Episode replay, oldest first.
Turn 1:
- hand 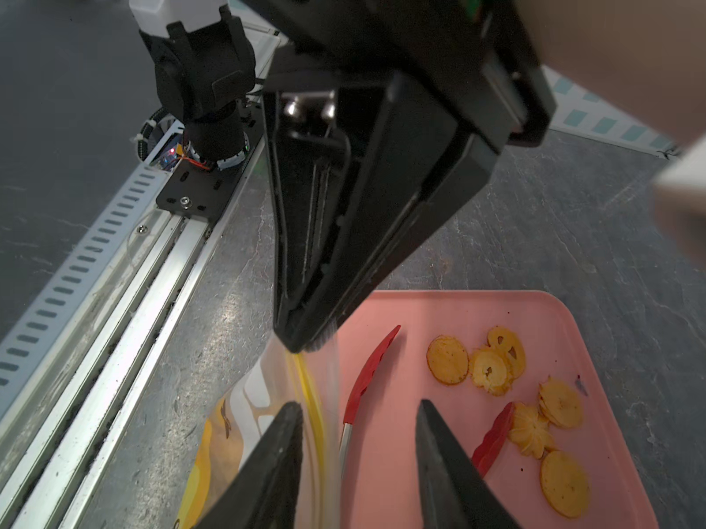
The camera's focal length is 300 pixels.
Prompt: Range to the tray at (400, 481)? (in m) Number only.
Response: 0.24

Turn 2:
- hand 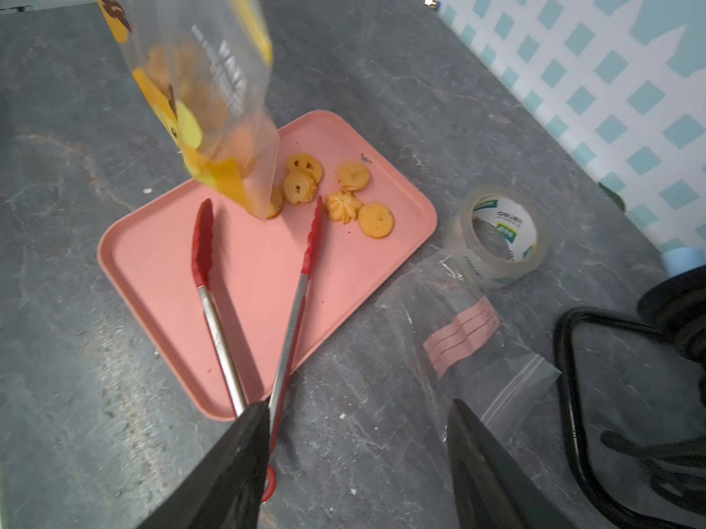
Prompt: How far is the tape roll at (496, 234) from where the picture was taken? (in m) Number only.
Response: 0.37

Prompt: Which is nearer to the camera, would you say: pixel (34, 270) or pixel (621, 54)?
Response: pixel (34, 270)

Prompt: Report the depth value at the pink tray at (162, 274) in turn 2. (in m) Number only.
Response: 0.29

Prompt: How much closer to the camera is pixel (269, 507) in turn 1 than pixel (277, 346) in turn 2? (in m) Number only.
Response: 0.21

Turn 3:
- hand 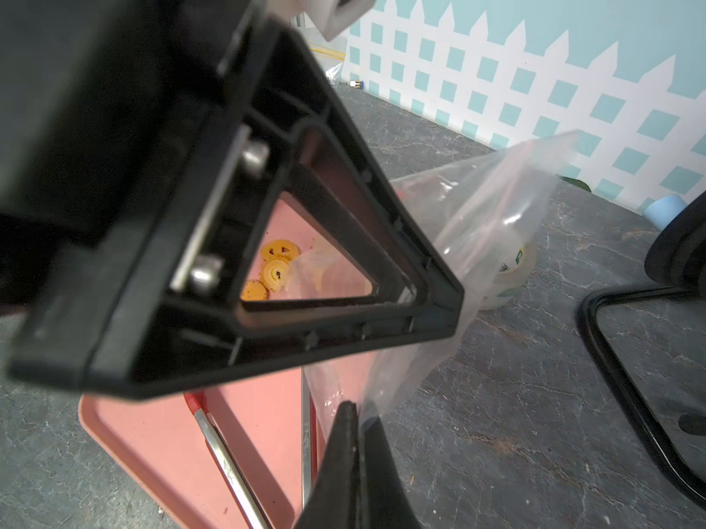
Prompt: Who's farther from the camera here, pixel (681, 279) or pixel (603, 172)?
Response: pixel (603, 172)

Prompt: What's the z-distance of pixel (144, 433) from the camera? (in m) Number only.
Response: 0.26

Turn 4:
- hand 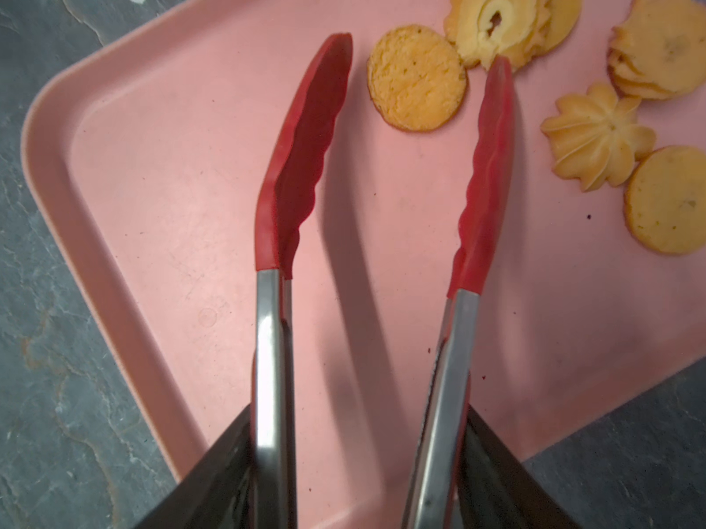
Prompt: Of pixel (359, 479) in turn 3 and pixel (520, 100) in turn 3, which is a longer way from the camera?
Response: pixel (520, 100) in turn 3

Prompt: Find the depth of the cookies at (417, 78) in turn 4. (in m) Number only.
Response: 0.12

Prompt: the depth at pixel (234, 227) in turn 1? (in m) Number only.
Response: 0.34

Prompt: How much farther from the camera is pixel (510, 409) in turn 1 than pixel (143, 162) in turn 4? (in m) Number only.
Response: 0.14

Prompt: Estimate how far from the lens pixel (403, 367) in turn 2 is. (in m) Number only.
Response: 0.29

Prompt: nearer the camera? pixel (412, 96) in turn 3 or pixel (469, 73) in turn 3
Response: pixel (469, 73) in turn 3

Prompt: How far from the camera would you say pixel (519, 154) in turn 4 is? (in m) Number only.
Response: 0.13

